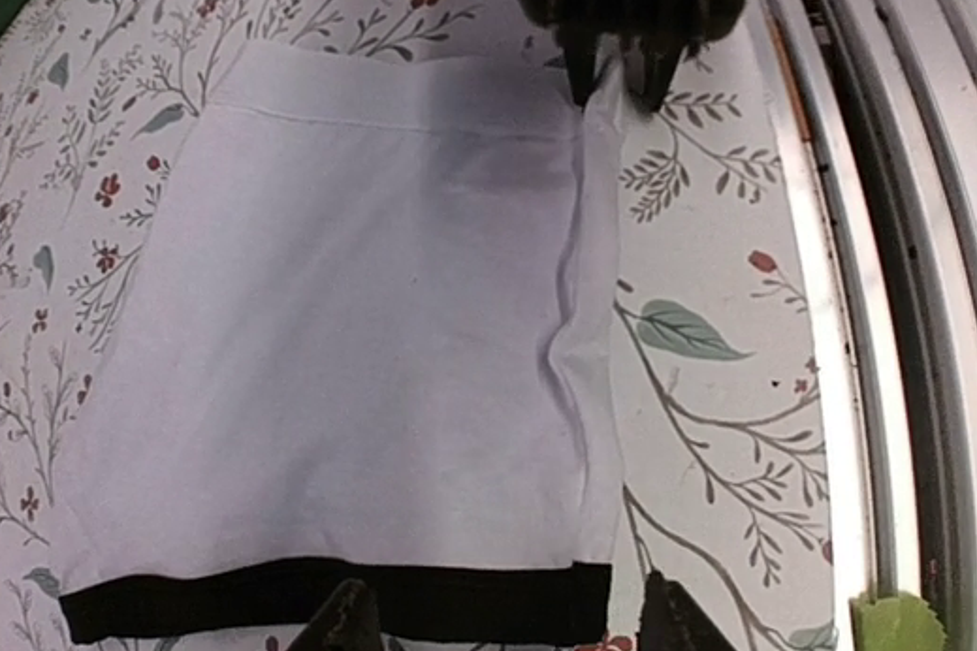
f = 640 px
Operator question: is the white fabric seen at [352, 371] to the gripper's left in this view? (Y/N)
Y
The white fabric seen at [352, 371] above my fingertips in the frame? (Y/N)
Y.
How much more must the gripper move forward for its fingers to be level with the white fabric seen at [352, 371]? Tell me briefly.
Close to 10.0cm.
